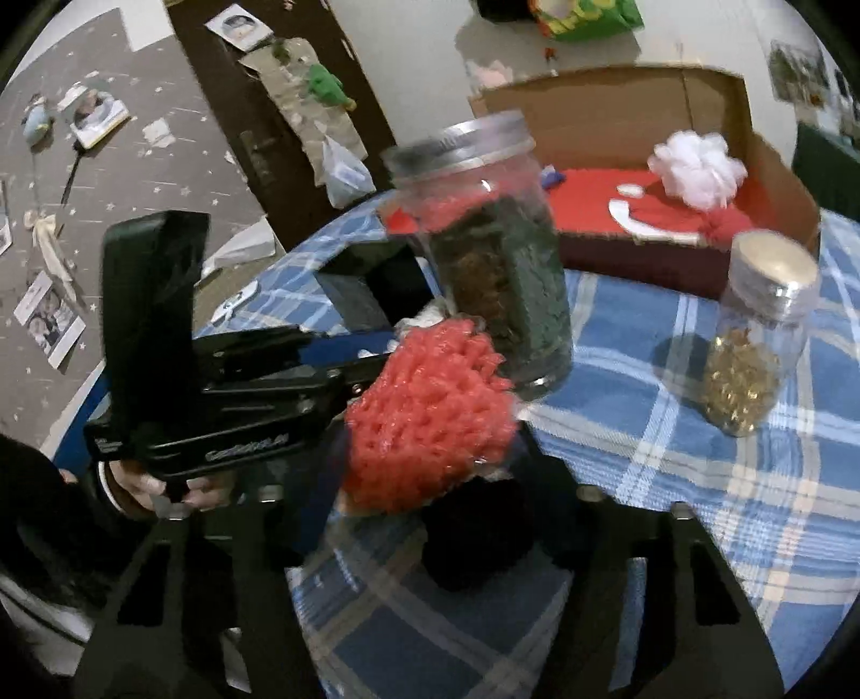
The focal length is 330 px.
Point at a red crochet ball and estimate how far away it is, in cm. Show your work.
Position in the image: (437, 411)
Endpoints: (351, 453), (495, 373)
Size in the image = √((495 − 351)² + (453 − 373)²) = 165 px
True size ≈ 5.9 cm
Distance = focal length × true size ÷ size in the image = 330 × 5.9 ÷ 165 = 11.8 cm
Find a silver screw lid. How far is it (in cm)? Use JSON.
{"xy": [497, 137], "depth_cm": 8.9}
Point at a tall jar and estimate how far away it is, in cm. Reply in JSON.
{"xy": [470, 183], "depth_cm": 9.8}
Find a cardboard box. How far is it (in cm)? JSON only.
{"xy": [595, 117], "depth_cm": 30.4}
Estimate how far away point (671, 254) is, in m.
0.14
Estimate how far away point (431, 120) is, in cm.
133.4
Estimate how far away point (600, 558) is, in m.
0.05
